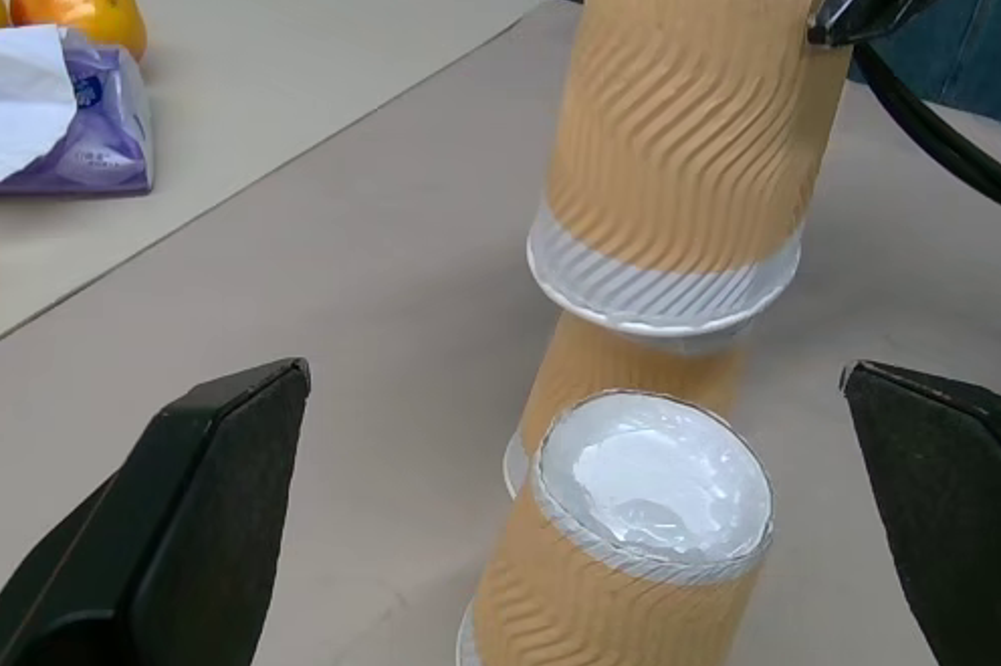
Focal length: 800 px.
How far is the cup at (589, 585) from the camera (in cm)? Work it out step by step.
True span ≈ 5.6 cm
Opposite edges: (494, 550), (730, 638)
Span in pixels = √((730 - 494)² + (638 - 550)²) = 252 px
Depth = focal length · true span / span in pixels = 800 · 5.6 / 252 = 17.8 cm
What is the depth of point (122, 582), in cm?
6.0
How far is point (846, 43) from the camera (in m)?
0.141
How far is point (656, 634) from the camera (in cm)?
16.6
